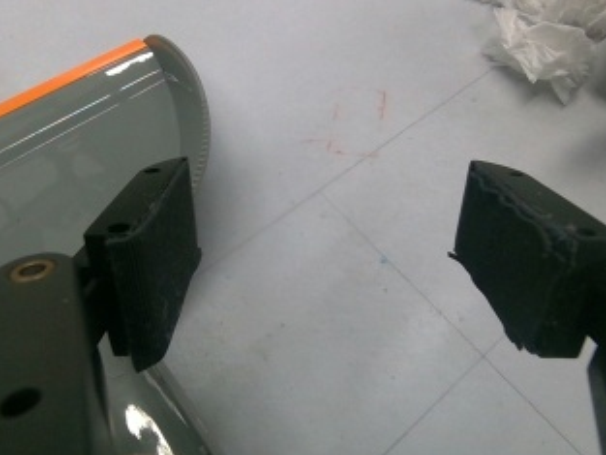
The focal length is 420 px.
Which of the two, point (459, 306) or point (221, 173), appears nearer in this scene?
point (459, 306)

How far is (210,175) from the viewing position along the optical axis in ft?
0.629

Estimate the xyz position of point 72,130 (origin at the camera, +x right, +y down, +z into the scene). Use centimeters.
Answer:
(-11.2, -4.7, 20.3)

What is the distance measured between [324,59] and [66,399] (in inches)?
8.33

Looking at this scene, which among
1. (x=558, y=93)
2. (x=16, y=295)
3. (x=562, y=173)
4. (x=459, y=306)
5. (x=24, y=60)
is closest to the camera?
(x=16, y=295)

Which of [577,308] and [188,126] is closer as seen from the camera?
[577,308]

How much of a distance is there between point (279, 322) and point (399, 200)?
74 millimetres

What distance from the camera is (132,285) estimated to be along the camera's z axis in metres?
0.078

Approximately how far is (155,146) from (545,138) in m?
0.183

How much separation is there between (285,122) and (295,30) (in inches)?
2.75

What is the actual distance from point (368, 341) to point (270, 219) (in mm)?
65

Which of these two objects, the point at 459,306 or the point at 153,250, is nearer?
the point at 153,250

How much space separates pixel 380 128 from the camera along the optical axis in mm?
202

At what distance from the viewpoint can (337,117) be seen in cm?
20.6

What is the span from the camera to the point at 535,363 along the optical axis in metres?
0.149

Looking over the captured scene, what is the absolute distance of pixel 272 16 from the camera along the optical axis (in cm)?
24.5

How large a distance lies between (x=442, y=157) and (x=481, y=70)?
6.3 cm

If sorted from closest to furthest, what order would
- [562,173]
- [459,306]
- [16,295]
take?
1. [16,295]
2. [459,306]
3. [562,173]

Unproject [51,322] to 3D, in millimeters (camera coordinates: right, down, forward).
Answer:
(-38, 14, 63)

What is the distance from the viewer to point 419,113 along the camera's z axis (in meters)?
0.206

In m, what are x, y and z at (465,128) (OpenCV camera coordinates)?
(0.078, -0.047, 0.201)

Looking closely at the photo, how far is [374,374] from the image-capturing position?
0.148m

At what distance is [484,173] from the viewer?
9.8 centimetres
